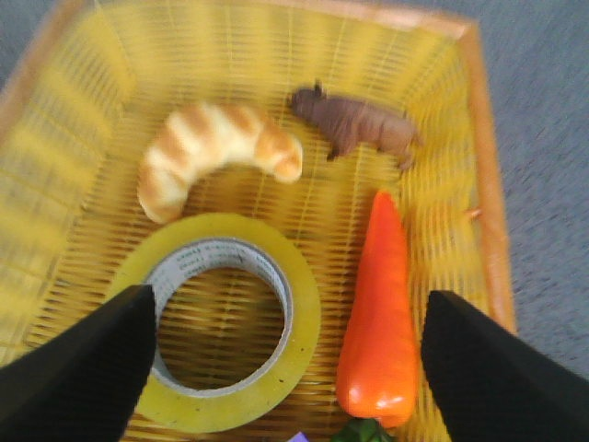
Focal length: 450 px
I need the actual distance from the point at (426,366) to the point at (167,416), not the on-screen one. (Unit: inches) 6
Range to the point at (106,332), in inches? 4
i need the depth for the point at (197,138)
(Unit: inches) 11
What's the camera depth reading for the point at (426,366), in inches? 4
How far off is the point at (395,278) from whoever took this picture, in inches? 10
